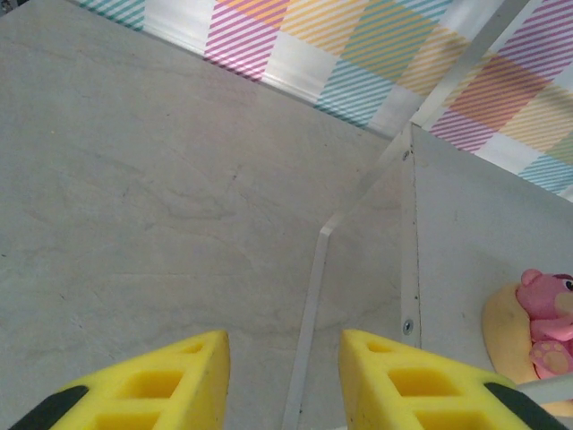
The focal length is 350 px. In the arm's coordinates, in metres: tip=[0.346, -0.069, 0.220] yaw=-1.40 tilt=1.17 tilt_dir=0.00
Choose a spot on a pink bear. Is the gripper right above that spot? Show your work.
Pink bear: at (543, 293)
Spot straight below the gripper: below the picture
Gap right in the picture: about 0.130 m
Gap up in the picture: about 0.042 m
Picture right, in the arm's axes = (cos(yaw), sin(yaw)) = (cos(-1.40), sin(-1.40)) = (0.170, -0.985)
Picture up, in the arm's axes = (-sin(yaw), cos(yaw)) = (0.985, 0.170)
Move = gap right * picture right + gap up * picture up = 0.130 * (0.170, -0.985) + 0.042 * (0.985, 0.170) = (0.063, -0.121) m
New position = tip + move = (0.346, -0.069) + (0.063, -0.121) = (0.409, -0.190) m
Distance to move = sqrt(0.063^2 + (-0.121)^2) = 0.136 m
Lined up (within 0.02 m)? 0.136 >= 0.02, so no
